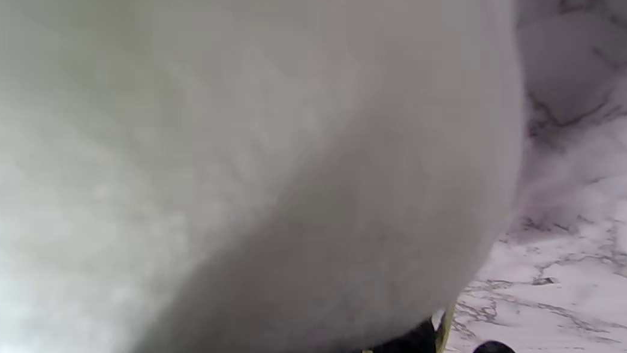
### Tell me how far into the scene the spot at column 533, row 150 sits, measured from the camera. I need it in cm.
12.2

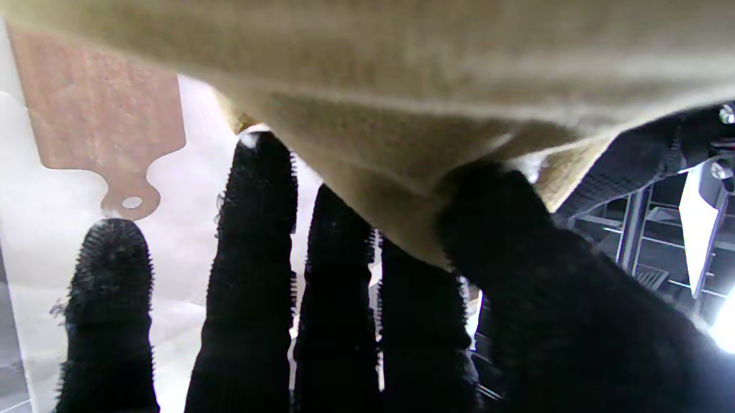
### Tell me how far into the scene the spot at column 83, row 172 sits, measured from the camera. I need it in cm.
39.9

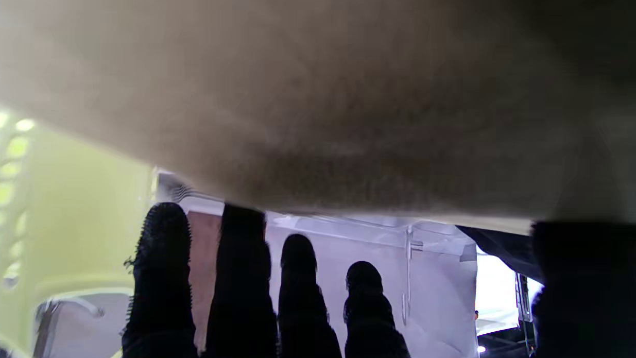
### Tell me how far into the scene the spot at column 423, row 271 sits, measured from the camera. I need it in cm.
88.9

